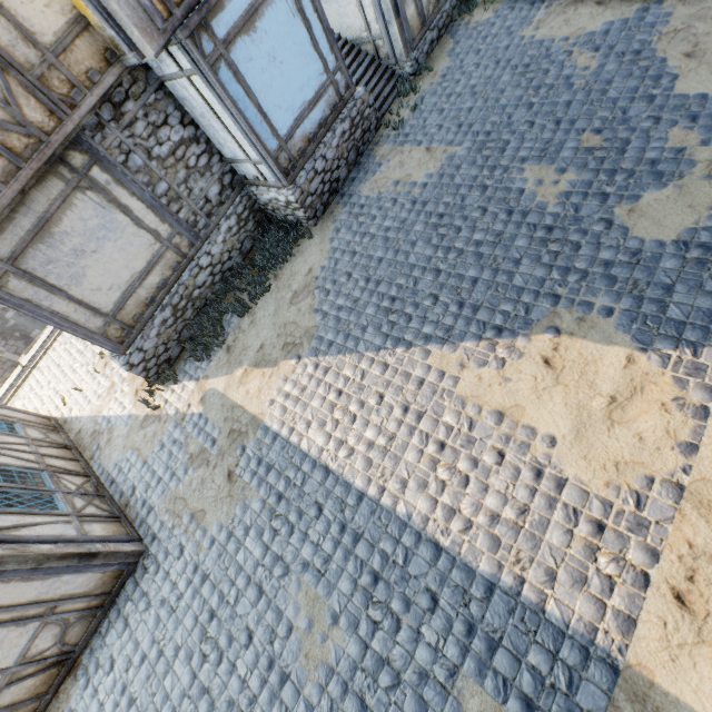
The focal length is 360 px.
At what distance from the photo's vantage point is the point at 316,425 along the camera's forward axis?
245 inches

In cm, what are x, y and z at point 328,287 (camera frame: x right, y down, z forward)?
(-57, -144, 749)

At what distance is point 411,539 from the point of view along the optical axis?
191 inches

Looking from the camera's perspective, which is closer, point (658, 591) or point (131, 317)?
point (658, 591)

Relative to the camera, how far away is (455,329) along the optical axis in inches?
231

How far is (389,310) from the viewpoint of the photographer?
657cm

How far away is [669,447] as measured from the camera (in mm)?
4105

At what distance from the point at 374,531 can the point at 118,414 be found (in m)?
7.14

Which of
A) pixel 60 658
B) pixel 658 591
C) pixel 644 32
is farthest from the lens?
pixel 644 32

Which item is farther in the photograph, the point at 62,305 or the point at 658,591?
the point at 62,305

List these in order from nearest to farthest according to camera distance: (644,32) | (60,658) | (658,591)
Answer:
(658,591), (60,658), (644,32)

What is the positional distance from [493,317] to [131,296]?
726cm

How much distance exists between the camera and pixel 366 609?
4.71 metres

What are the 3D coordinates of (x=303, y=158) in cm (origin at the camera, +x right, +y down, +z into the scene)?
(-117, -437, 788)

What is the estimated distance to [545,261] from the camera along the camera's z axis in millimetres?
5691

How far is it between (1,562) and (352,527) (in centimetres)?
480

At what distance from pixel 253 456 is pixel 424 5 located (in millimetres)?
11558

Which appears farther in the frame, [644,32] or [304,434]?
[644,32]

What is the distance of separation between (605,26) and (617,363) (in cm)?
751

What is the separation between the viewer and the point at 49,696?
605cm

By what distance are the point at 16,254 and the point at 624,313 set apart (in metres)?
9.54

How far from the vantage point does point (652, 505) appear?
3.96 meters

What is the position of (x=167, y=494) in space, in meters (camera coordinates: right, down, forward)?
(-3.70, 2.72, 6.98)
